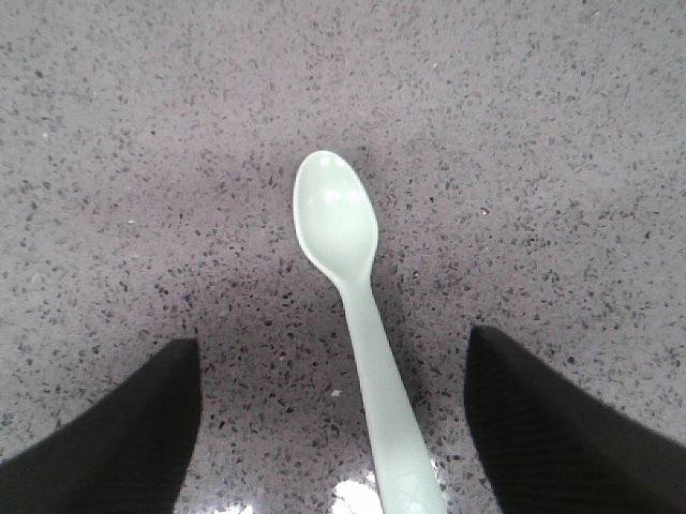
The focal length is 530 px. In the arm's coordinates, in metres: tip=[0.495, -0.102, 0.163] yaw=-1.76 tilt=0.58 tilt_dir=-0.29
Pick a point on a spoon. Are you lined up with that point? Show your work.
Spoon: pixel (359, 321)
Where the gripper would land: (307, 357)
Error right in the picture ~ 0.021 m
Error up in the picture ~ 0.015 m
Picture right, in the arm's axes = (cos(yaw), sin(yaw)) = (cos(-1.76), sin(-1.76)) = (-0.188, -0.982)
Picture up, in the arm's axes = (-sin(yaw), cos(yaw)) = (0.982, -0.188)
Move = error right * picture right + error up * picture up = 0.021 * (-0.188, -0.982) + 0.015 * (0.982, -0.188) = (0.011, -0.023) m
New position = tip + move = (0.495, -0.102) + (0.011, -0.023) = (0.506, -0.125) m
Length of the move = sqrt(0.011**2 + (-0.023)**2) = 0.025 m
Lined up (within 0.02 m)? 0.025 >= 0.02, so no
